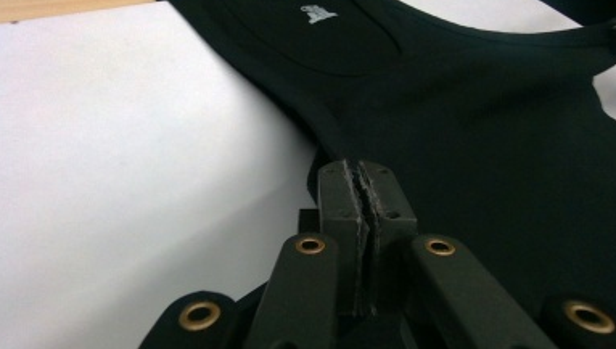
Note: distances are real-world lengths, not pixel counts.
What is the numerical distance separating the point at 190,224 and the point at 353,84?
154 mm

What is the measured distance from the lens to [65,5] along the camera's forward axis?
26.8 cm

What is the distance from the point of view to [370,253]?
3.14 inches

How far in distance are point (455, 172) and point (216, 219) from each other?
0.493ft

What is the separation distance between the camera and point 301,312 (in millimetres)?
56

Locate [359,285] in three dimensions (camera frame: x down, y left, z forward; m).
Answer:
(0.026, -0.012, 0.080)

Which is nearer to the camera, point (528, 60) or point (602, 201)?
point (602, 201)

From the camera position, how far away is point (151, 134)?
188 millimetres

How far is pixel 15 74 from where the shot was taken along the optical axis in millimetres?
191

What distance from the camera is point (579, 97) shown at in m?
0.324

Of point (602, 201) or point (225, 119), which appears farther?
point (602, 201)

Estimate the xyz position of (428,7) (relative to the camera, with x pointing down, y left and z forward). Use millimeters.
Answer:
(-186, -134, 378)

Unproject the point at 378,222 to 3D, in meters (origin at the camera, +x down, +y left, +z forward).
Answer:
(0.011, -0.016, 0.078)

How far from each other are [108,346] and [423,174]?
17.8 cm

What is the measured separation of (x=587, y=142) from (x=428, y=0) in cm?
22.4

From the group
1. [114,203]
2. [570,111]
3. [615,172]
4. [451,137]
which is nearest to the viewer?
[114,203]

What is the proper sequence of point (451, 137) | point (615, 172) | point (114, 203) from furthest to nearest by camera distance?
point (615, 172) > point (451, 137) > point (114, 203)

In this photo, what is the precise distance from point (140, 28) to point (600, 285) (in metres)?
0.332

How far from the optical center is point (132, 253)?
0.491 ft

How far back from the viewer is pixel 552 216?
221mm

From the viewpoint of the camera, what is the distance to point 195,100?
0.692 ft

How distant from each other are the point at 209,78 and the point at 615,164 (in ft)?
1.062

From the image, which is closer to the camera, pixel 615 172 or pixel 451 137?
pixel 451 137
